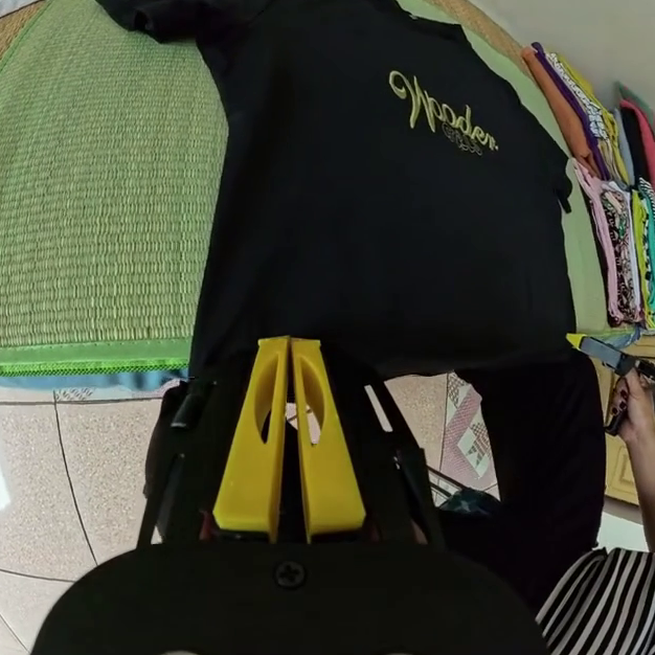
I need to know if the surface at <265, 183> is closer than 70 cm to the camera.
yes
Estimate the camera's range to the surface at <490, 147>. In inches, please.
20.5 in
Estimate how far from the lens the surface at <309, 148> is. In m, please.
0.324 m
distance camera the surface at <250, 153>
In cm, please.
28.9 cm
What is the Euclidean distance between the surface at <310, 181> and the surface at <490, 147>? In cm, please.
47.6 cm
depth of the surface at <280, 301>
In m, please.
0.291 m
